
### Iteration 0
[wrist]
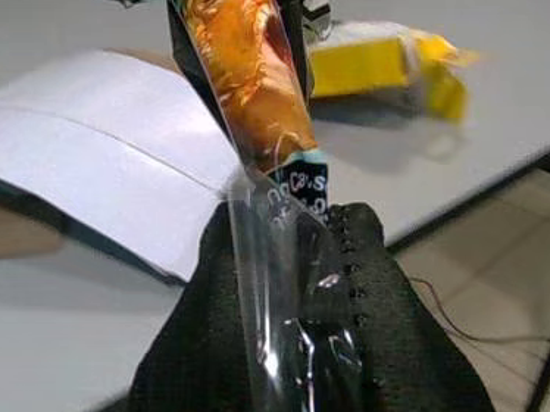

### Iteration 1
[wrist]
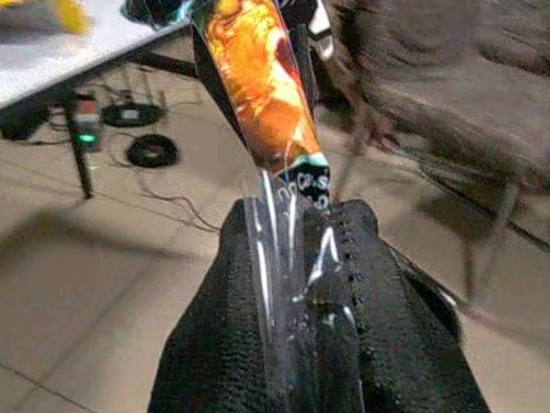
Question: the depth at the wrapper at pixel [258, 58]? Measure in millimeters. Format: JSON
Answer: {"estimate_mm": 121}

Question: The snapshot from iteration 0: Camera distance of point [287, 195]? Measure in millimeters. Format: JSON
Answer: {"estimate_mm": 81}

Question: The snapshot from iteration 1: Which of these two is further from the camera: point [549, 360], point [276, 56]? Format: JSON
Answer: {"estimate": "point [549, 360]"}

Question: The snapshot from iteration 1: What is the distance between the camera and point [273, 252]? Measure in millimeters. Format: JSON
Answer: {"estimate_mm": 75}

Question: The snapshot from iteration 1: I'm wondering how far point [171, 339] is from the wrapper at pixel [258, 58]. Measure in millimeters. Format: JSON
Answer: {"estimate_mm": 75}

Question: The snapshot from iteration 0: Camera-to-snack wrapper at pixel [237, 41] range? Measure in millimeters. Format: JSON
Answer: {"estimate_mm": 90}

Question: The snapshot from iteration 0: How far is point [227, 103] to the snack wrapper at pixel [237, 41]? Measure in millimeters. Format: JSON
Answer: {"estimate_mm": 10}

